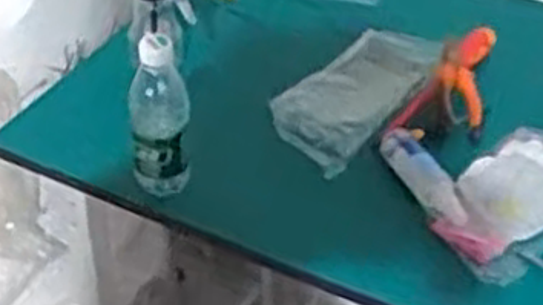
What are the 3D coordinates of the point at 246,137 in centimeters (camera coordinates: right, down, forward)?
(-2.8, -1.7, 118.3)

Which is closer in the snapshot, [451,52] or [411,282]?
[411,282]

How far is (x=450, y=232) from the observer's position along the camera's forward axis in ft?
3.494

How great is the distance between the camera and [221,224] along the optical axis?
1.088 m

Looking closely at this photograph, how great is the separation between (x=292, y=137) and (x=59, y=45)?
1.076ft

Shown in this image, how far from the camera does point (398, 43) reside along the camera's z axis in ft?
4.245

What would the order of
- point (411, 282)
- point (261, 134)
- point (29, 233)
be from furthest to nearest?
point (29, 233), point (261, 134), point (411, 282)

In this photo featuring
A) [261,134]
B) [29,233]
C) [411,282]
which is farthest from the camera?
[29,233]

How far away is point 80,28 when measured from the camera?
1.309 meters

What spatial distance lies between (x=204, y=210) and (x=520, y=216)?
311mm

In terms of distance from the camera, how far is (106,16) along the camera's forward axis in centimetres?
133.3

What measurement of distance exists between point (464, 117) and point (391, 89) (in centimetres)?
8.6

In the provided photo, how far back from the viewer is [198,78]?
1297 millimetres

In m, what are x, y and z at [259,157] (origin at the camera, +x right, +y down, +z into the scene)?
(-0.013, 0.005, 1.159)

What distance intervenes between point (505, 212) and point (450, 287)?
105mm

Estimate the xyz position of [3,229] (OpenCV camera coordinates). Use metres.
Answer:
(-0.341, 0.098, 1.341)

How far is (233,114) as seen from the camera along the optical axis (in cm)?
122.9

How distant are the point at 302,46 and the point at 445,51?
17.3 cm

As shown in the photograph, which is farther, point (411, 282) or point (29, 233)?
point (29, 233)

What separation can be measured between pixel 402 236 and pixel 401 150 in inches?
4.21

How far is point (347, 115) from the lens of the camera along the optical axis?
117.6cm

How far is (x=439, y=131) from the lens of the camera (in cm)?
119.5
